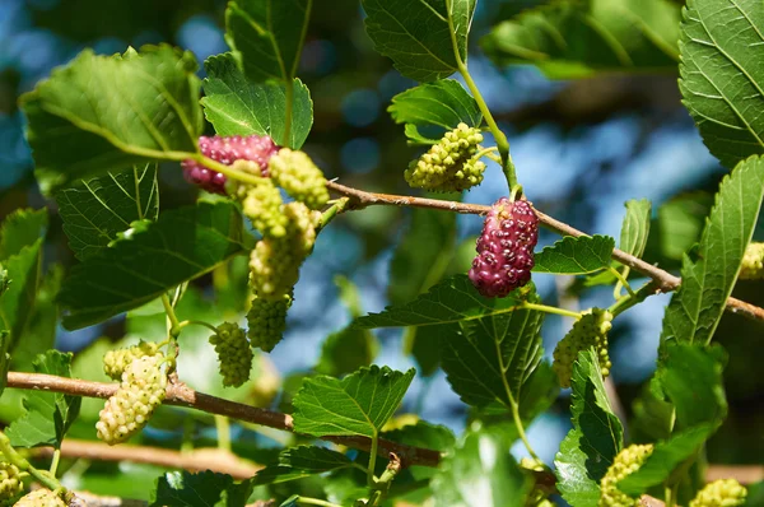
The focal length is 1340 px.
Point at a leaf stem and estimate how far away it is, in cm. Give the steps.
Pixel: (288, 111)
Edge pixels: (287, 145), (290, 79)
Size in pixels = sqrt((290 - 287)**2 + (145 - 79)**2) = 66 px
Real size ~ 1.5 cm
Depth = focal length * real size / size in pixels = 1340 * 1.5 / 66 = 30.5 cm
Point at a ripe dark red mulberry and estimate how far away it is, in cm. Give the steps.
Pixel: (506, 249)
Edge pixels: (490, 297), (520, 201)
Size in pixels = sqrt((520 - 490)**2 + (297 - 201)**2) = 101 px
Real size ~ 2.3 cm
Depth = focal length * real size / size in pixels = 1340 * 2.3 / 101 = 30.5 cm
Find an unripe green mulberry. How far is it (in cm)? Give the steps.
Pixel: (283, 254)
Edge pixels: (260, 296), (308, 209)
Size in pixels = sqrt((308 - 260)**2 + (296 - 209)**2) = 99 px
Real size ~ 2.1 cm
Depth = focal length * real size / size in pixels = 1340 * 2.1 / 99 = 28.4 cm
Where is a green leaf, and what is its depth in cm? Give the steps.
Pixel: (153, 263)
Edge pixels: (64, 306), (240, 217)
Size in pixels = sqrt((240 - 64)**2 + (306 - 217)**2) = 197 px
Real size ~ 4.2 cm
Depth = focal length * real size / size in pixels = 1340 * 4.2 / 197 = 28.6 cm
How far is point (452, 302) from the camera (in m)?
0.339
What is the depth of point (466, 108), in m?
0.338
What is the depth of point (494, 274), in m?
0.308
